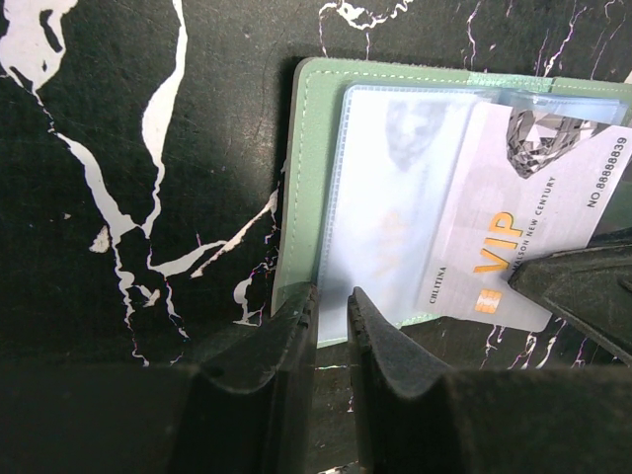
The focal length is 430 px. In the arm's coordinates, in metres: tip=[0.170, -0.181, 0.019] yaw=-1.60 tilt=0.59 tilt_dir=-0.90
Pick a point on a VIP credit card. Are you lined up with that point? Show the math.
VIP credit card: at (543, 160)
Where the gripper would land: (325, 286)
Error right in the image ≈ 0.070 m
Error up in the image ≈ 0.043 m
Image right, in the arm's axes = (cos(yaw), sin(yaw)) = (cos(-1.60), sin(-1.60)) = (-0.029, -1.000)
Image up, in the arm's axes = (-sin(yaw), cos(yaw)) = (1.000, -0.029)
Move = error right × image right + error up × image up = 0.070 × (-0.029, -1.000) + 0.043 × (1.000, -0.029) = (0.041, -0.071) m
New position = tip + move = (0.170, -0.181) + (0.041, -0.071) = (0.211, -0.252) m
Distance to move = √(0.041² + (-0.071)²) = 0.082 m
Lined up (within 0.02 m)? 0.082 ≥ 0.02, so no
